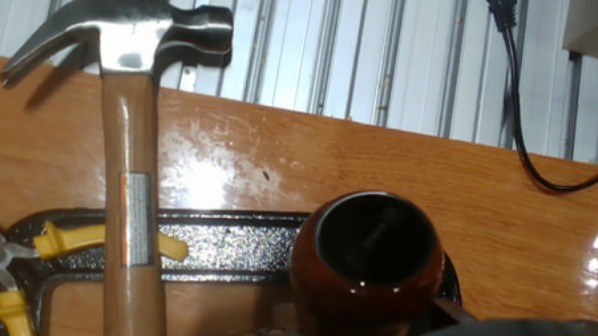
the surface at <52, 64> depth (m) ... 0.389
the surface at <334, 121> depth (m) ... 0.413
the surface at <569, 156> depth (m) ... 0.440
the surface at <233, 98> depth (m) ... 0.408
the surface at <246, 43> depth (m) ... 0.415
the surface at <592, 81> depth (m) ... 0.450
